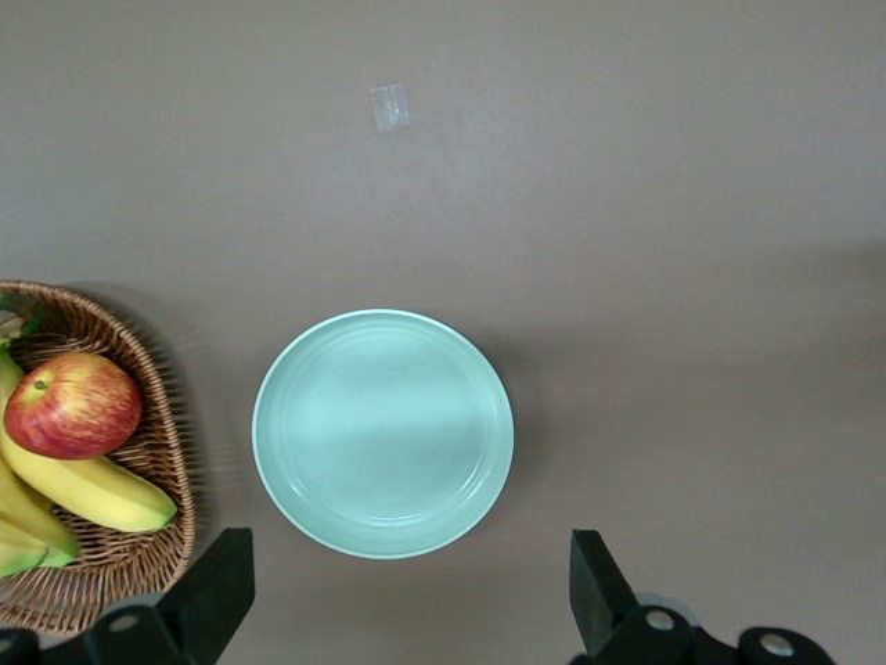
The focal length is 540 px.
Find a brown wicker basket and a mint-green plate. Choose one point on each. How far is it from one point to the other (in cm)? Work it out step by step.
Brown wicker basket: pixel (50, 601), depth ≈ 42.9 cm
Mint-green plate: pixel (382, 421), depth ≈ 42.3 cm
Offset across the image ≈ 30.6 cm
Depth offset = 42.9 - 42.3 = 0.6 cm
Distance = √(offset across the image² + depth offset²) = √(30.6² + 0.6²) = 30.6 cm
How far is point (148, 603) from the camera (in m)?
0.113
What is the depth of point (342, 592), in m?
0.454
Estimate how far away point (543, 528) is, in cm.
44.4
